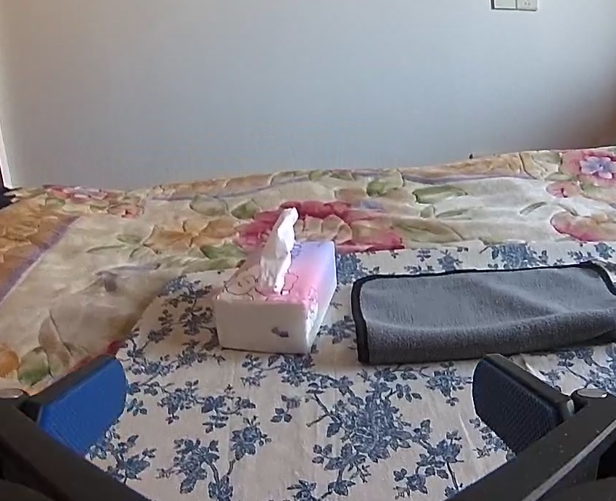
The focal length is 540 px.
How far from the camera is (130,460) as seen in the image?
14.19 inches

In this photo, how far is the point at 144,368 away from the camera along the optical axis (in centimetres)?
48.1

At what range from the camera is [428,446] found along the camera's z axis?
0.361m

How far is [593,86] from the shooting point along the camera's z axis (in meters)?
1.688

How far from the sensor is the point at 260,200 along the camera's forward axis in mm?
993

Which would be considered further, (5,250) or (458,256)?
(5,250)

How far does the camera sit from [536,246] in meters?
0.670

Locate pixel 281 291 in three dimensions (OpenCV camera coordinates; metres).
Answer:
(-0.024, 0.037, 0.493)

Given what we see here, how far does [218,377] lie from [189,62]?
1.485 meters

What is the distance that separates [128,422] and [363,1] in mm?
1580

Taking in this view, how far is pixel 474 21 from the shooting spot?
1632mm

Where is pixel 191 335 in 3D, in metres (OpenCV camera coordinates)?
(-0.118, 0.087, 0.537)

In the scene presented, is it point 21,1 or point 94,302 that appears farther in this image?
point 21,1

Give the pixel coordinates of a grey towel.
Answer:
(498,313)

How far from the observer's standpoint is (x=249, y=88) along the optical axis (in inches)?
68.76

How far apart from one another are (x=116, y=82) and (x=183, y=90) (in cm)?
25.0

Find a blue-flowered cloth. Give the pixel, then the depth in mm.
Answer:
(371, 429), 386 mm

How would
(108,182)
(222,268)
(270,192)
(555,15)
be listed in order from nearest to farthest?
(222,268), (270,192), (555,15), (108,182)

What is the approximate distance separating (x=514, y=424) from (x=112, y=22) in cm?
188.6
